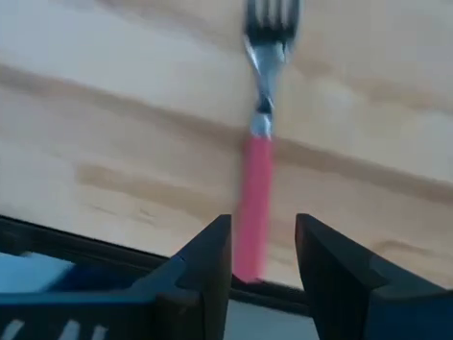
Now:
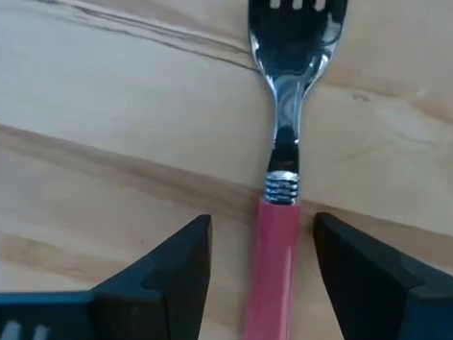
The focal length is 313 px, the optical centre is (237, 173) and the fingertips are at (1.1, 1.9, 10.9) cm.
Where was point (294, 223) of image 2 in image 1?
[270, 156]
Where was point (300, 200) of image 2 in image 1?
[274, 139]
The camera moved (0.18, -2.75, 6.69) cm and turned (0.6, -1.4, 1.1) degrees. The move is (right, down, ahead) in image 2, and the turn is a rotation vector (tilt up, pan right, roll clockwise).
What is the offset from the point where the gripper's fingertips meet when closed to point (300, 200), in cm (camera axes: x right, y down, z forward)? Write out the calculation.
In image 1: (274, 139)
Lens distortion: small
Corrected for the turn = (274, 139) rotated by (-0.6, 1.4, -1.1) degrees = (281, 141)
Parallax in y = 141 − 200 = -59 px
Pixels from centre = 141 − 173 = -32 px
Depth = (focal length × move down − pixels from centre × move ahead) / parallax = (313 × (-2.75) − (-32) × 6.69) / (-59) = (-860.75 − (-214.08)) / (-59) = -646.67 / (-59) = 11.0 cm
Right of the camera = (x − centre x) × depth / focal length = (300 − 237) × 11.0 / 313 = 2.2 cm
Down from the camera = (y − centre y) × depth / focal length = (200 − 173) × 11.0 / 313 = 0.9 cm
From the fingertips = (right, down, depth) − fingertips = (2.2, 0.9, 11.0) − (1.1, 1.9, 10.9) = (1.1, -1.0, 0.1) cm
If I closed now, would that point be between the fingertips? yes
